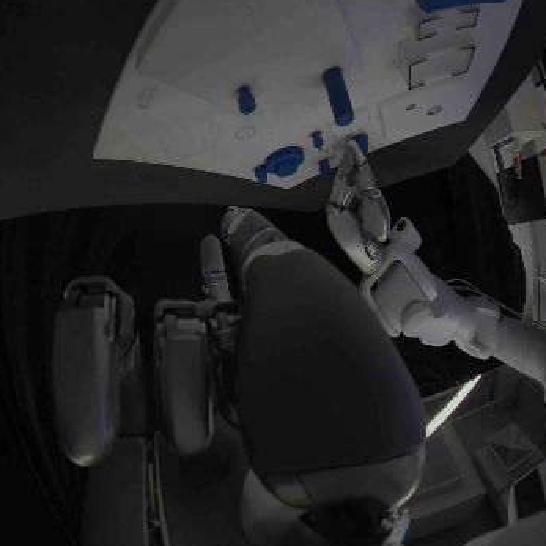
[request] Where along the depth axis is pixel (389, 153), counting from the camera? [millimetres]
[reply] Roughly 386 mm.
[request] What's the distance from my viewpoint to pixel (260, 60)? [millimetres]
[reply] Pixel (260, 60) sits about 117 mm away.
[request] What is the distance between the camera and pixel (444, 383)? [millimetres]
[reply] I'd estimate 963 mm.
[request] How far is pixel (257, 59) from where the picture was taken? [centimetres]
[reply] The camera is 11.5 cm from pixel (257, 59).
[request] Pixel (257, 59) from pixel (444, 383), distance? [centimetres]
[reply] Approximately 149.7 cm.
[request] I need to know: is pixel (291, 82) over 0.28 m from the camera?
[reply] no
